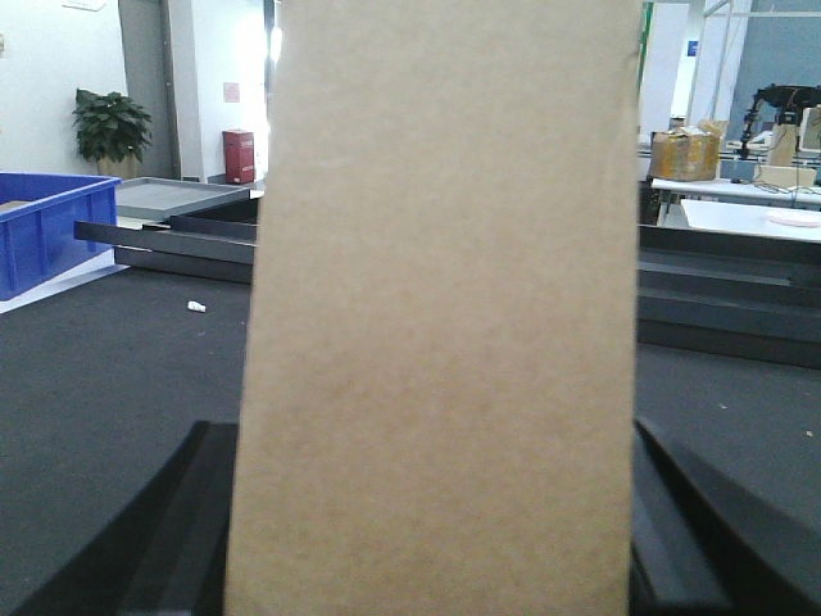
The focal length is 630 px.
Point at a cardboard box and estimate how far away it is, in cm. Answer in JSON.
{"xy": [443, 322], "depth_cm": 8.5}
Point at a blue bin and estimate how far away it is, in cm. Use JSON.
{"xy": [51, 225], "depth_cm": 112.9}
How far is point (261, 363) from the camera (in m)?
0.087
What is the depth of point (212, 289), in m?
1.175
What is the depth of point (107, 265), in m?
1.289
